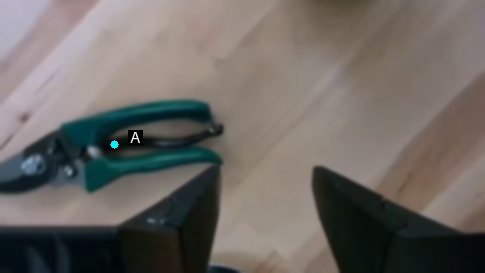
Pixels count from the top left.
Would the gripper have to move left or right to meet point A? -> left
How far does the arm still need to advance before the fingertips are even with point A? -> about 60 mm
